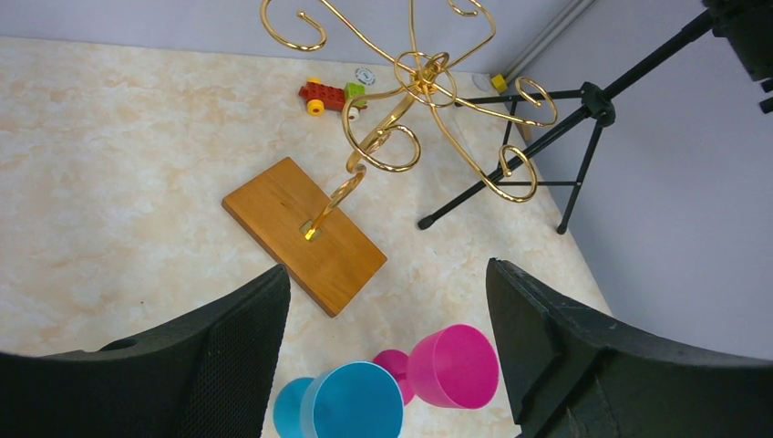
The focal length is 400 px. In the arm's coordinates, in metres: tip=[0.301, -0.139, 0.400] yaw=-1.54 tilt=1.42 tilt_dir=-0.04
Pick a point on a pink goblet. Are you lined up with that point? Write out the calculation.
Pink goblet: pixel (447, 371)
Where the gripper would land if lowered vertically: (241, 391)
Error right in the picture: about 0.194 m
Error up in the picture: about 0.017 m
Picture right, in the arm's axes = (cos(yaw), sin(yaw)) = (cos(-1.54), sin(-1.54)) = (0.031, -1.000)
Picture up, in the arm's axes = (-sin(yaw), cos(yaw)) = (1.000, 0.031)
Move = error right * picture right + error up * picture up = 0.194 * (0.031, -1.000) + 0.017 * (1.000, 0.031) = (0.023, -0.193) m
New position = tip + move = (0.301, -0.139) + (0.023, -0.193) = (0.324, -0.332) m
Distance to move = sqrt(0.023^2 + (-0.193)^2) = 0.194 m
Lined up (within 0.02 m)? 0.194 >= 0.02, so no
